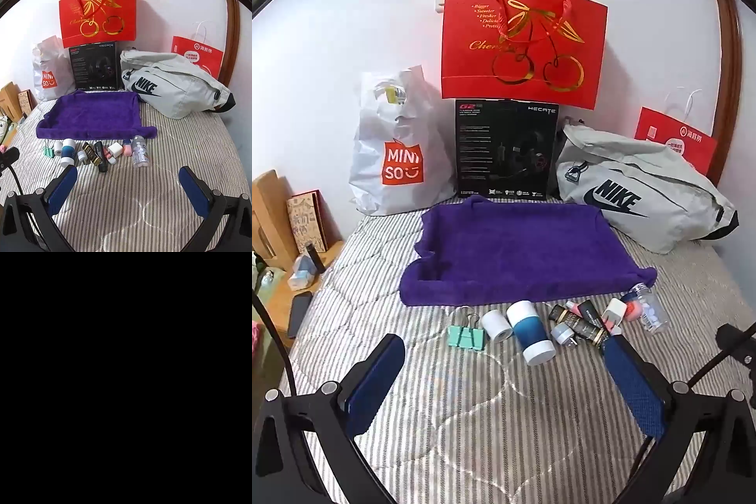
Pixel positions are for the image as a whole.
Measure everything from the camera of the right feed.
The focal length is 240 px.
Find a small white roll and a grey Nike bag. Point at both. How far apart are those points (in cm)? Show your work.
Small white roll: pixel (496, 325), depth ≈ 27.6 cm
Grey Nike bag: pixel (645, 192), depth ≈ 38.7 cm
Gap in the image plane ≈ 35.2 cm
Depth gap = 38.7 − 27.6 = 11.1 cm
Straight-line distance = √(gap in the image plane² + depth gap²) = √(35.2² + 11.1²) = 36.9 cm
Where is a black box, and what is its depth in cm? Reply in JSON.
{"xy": [507, 149], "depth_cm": 45.6}
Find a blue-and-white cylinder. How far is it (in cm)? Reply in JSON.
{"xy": [531, 332], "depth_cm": 26.0}
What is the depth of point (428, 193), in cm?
46.6
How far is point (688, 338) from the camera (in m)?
0.283
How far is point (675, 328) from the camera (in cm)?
29.6
